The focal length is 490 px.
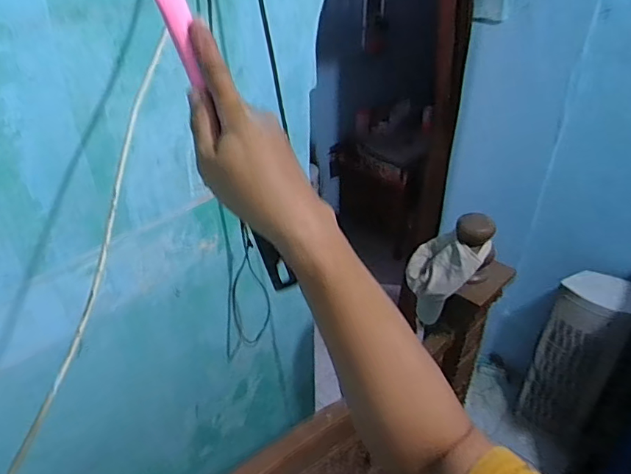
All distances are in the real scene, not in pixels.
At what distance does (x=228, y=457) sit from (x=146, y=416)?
408mm

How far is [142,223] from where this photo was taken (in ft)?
3.387

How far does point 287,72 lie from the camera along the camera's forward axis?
1.182m

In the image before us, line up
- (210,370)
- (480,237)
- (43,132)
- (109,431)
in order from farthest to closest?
1. (210,370)
2. (109,431)
3. (480,237)
4. (43,132)

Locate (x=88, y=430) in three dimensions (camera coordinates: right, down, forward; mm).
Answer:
(-543, 462, 1163)

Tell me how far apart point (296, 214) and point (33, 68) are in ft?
2.159

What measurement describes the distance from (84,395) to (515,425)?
1989 millimetres

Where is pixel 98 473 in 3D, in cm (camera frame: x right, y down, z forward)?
(-54.5, 59.2, 121.8)

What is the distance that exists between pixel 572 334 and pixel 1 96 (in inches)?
79.66

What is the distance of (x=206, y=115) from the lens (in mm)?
361

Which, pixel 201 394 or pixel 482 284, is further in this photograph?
pixel 201 394

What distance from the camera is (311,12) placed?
44.80 inches

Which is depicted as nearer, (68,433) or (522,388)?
(68,433)

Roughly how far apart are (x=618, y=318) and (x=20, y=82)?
6.358 feet

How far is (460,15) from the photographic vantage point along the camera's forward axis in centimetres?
189.4

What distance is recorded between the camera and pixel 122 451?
1240 millimetres

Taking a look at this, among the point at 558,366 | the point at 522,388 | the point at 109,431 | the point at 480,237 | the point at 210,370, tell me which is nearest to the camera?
the point at 480,237

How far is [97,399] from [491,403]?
1881mm

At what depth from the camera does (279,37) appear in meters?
1.126

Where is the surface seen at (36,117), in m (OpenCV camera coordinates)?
(-0.459, -0.197, 0.799)

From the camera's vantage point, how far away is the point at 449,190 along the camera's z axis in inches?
91.45

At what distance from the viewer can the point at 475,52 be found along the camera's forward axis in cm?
194.8
